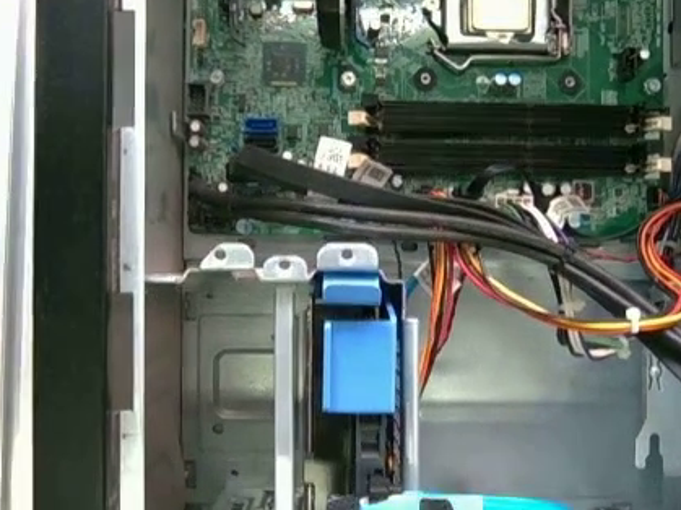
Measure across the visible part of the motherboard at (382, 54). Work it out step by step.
Real size ≈ 24.4 cm
Opposite edges: (187, 54), (662, 54)
Apparent size = 662 − 187 = 475 px
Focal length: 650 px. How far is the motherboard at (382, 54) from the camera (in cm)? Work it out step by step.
Distance from the camera = focal length × real size / apparent size = 650 × 24.4 / 475 = 33.4 cm
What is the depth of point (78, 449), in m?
0.164
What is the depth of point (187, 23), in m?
0.321
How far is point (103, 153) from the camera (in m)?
0.164
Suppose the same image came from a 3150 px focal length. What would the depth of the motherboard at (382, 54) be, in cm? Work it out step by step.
Distance from the camera = focal length × real size / apparent size = 3150 × 24.4 / 475 = 161.8 cm
